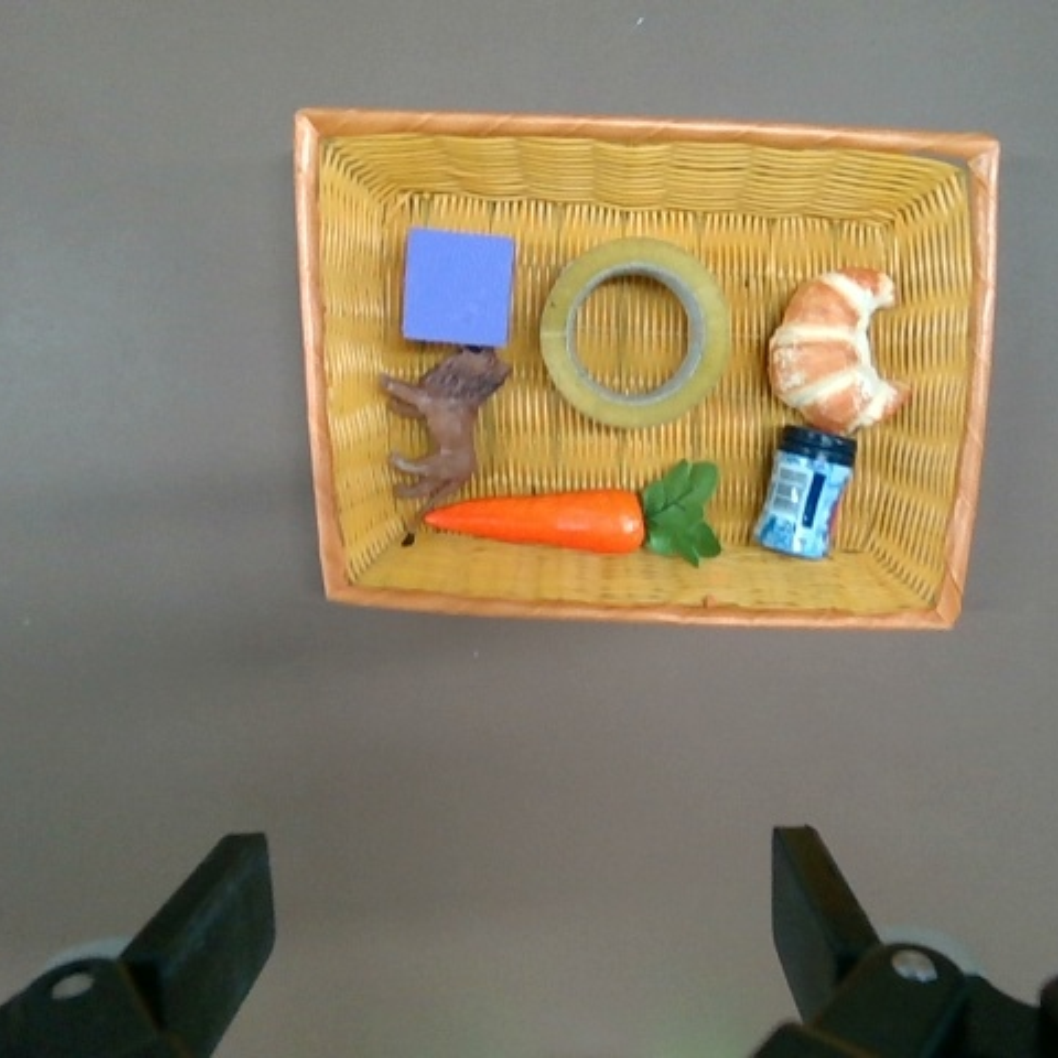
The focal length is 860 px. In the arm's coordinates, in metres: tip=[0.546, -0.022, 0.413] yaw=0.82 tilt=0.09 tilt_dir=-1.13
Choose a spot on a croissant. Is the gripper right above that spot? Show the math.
Croissant: pixel (827, 380)
Going straight down, the gripper lands at: (577, 504)
Error right in the picture: about 0.152 m
Error up in the picture: about 0.078 m
Picture right, in the arm's axes = (cos(yaw), sin(yaw)) = (cos(0.82), sin(0.82)) = (0.682, 0.731)
Picture up, in the arm's axes = (-sin(yaw), cos(yaw)) = (-0.731, 0.682)
Move = error right * picture right + error up * picture up = 0.152 * (0.682, 0.731) + 0.078 * (-0.731, 0.682) = (0.047, 0.164) m
Goal = tip + move = (0.546, -0.022) + (0.047, 0.164) = (0.593, 0.142) m
Distance to move = sqrt(0.047^2 + 0.164^2) = 0.171 m
Lined up (within 0.02 m)? 0.171 >= 0.02, so no
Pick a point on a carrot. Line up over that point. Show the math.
Carrot: pixel (598, 519)
Going straight down, the gripper lands at: (577, 504)
Error right in the picture: about 0.013 m
Error up in the picture: about -0.008 m
Picture right, in the arm's axes = (cos(yaw), sin(yaw)) = (cos(0.82), sin(0.82)) = (0.682, 0.731)
Picture up, in the arm's axes = (-sin(yaw), cos(yaw)) = (-0.731, 0.682)
Move = error right * picture right + error up * picture up = 0.013 * (0.682, 0.731) + (-0.008) * (-0.731, 0.682) = (0.015, 0.004) m
Goal = tip + move = (0.546, -0.022) + (0.015, 0.004) = (0.561, -0.018) m
Distance to move = sqrt(0.015^2 + 0.004^2) = 0.016 m
Lined up before moving (within 0.02 m)? 0.016 < 0.02, so yes
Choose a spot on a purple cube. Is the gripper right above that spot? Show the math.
Purple cube: pixel (455, 270)
Going straight down, the gripper lands at: (577, 504)
Error right in the picture: about -0.066 m
Error up in the picture: about 0.142 m
Picture right, in the arm's axes = (cos(yaw), sin(yaw)) = (cos(0.82), sin(0.82)) = (0.682, 0.731)
Picture up, in the arm's axes = (-sin(yaw), cos(yaw)) = (-0.731, 0.682)
Move = error right * picture right + error up * picture up = -0.066 * (0.682, 0.731) + 0.142 * (-0.731, 0.682) = (-0.149, 0.049) m
Goal = tip + move = (0.546, -0.022) + (-0.149, 0.049) = (0.397, 0.027) m
Distance to move = sqrt((-0.149)^2 + 0.049^2) = 0.157 m
Lined up (within 0.02 m)? 0.157 >= 0.02, so no
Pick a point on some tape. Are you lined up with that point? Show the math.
Tape: pixel (655, 258)
Going straight down, the gripper lands at: (577, 504)
Error right in the picture: about 0.048 m
Error up in the picture: about 0.149 m
Picture right, in the arm's axes = (cos(yaw), sin(yaw)) = (cos(0.82), sin(0.82)) = (0.682, 0.731)
Picture up, in the arm's axes = (-sin(yaw), cos(yaw)) = (-0.731, 0.682)
Move = error right * picture right + error up * picture up = 0.048 * (0.682, 0.731) + 0.149 * (-0.731, 0.682) = (-0.076, 0.137) m
Goal = tip + move = (0.546, -0.022) + (-0.076, 0.137) = (0.470, 0.115) m
Distance to move = sqrt((-0.076)^2 + 0.137^2) = 0.157 m
Lined up (within 0.02 m)? 0.157 >= 0.02, so no
